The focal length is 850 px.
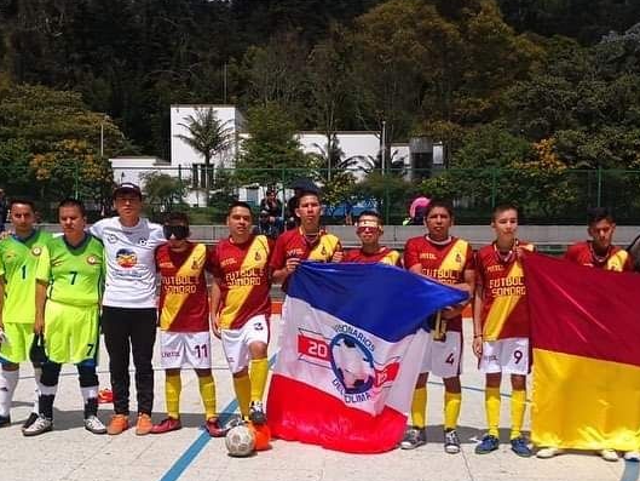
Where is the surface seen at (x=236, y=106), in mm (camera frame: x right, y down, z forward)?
(-5051, -8125, 51636)

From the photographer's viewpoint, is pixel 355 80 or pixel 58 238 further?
pixel 355 80

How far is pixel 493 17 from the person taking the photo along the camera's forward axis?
43.9 m

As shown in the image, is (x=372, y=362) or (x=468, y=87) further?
(x=468, y=87)

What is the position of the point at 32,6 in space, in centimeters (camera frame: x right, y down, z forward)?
(-2174, -1763, 6461)

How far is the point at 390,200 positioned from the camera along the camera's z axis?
23.6 m

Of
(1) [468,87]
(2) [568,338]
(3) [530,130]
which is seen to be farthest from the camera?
(1) [468,87]

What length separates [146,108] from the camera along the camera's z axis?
215 feet

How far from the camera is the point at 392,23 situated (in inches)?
1755

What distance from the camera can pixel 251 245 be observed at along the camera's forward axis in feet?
22.9

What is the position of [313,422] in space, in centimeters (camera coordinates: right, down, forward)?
(-5, 149, 698)

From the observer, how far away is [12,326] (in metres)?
7.25

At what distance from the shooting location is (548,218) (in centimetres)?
2305

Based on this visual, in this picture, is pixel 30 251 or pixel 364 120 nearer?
pixel 30 251

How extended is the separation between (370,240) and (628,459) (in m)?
2.63

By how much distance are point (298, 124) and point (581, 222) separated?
93.8 feet

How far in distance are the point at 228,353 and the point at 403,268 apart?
1591mm

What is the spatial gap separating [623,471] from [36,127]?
116 feet

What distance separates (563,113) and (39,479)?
27.8 m

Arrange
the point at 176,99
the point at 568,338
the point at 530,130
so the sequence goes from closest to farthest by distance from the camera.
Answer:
the point at 568,338 → the point at 530,130 → the point at 176,99

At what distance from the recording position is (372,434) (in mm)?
6733

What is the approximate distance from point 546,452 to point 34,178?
20.1 metres

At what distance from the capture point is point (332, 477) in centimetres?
608
